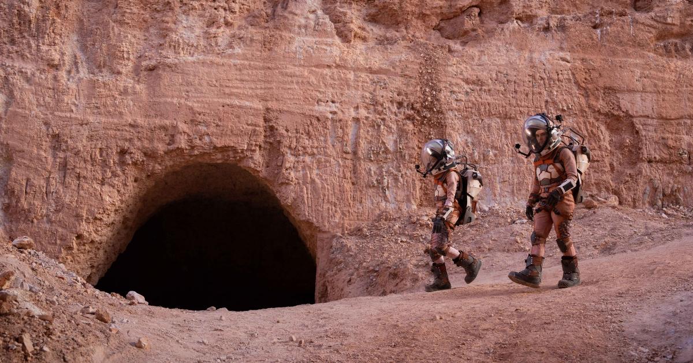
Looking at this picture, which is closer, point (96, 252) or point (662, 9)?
point (96, 252)

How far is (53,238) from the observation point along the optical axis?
9.65 metres

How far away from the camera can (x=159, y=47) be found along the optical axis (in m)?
10.6

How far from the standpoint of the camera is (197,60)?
34.3ft

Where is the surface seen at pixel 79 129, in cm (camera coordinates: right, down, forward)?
(-383, -74, 1005)

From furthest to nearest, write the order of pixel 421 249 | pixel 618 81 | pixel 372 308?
1. pixel 618 81
2. pixel 421 249
3. pixel 372 308

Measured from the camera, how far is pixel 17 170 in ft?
32.2

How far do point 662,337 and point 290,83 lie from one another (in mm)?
7003

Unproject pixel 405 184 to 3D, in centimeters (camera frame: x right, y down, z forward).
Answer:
(92, 5, 1088)

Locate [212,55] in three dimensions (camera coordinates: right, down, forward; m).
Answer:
(-2.01, -1.90, 10.56)

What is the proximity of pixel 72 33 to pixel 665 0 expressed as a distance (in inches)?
388

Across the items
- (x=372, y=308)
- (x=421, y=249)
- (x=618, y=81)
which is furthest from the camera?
(x=618, y=81)

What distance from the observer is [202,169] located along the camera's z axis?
433 inches

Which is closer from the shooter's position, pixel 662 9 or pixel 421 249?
pixel 421 249

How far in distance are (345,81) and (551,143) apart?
459cm

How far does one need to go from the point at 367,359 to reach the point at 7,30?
26.7ft

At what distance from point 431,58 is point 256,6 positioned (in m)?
2.91

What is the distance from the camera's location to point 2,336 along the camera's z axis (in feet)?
14.7

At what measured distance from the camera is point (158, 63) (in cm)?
1040

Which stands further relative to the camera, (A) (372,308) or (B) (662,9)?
(B) (662,9)

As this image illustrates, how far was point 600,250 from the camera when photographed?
9.09m

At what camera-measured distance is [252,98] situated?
10492mm

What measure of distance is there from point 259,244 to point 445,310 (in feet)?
26.3
